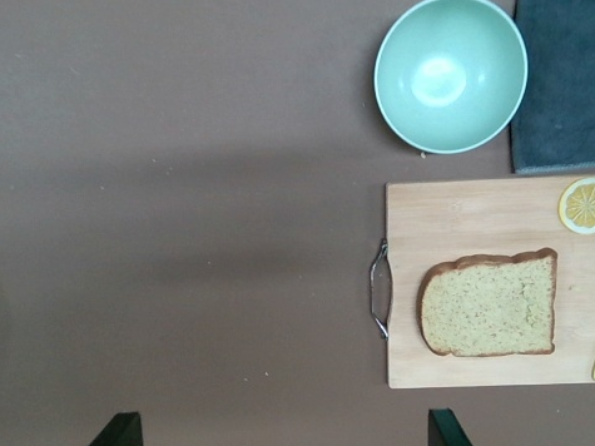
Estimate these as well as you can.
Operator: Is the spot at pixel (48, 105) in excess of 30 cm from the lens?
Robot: Yes
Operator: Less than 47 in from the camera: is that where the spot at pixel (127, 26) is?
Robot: Yes
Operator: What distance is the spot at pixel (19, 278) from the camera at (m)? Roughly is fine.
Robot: About 0.55 m
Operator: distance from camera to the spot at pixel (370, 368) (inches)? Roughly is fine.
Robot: About 22 in
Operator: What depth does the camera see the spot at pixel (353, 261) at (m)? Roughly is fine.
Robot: About 0.52 m
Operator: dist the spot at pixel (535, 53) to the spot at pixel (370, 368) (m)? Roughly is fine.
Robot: About 0.37 m
